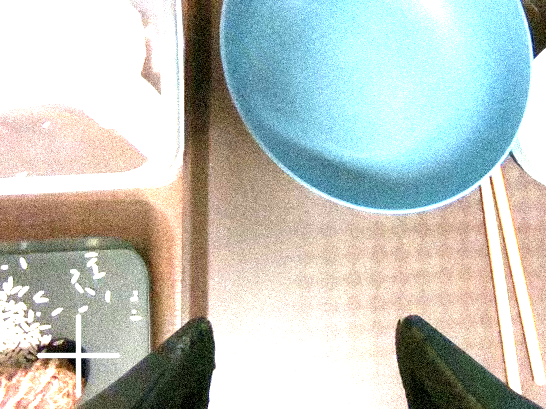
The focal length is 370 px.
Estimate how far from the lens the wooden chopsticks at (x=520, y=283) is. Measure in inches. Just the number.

10.5

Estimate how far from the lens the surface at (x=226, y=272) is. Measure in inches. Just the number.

9.8

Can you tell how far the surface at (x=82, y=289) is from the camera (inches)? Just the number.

9.4

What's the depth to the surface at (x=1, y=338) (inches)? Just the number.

9.2

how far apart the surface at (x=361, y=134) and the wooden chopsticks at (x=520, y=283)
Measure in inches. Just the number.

6.7

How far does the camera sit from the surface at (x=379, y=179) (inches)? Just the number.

10.2

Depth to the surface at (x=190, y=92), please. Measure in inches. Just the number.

9.9

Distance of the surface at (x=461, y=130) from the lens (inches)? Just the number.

10.3

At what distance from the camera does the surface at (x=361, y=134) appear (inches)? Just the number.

10.3

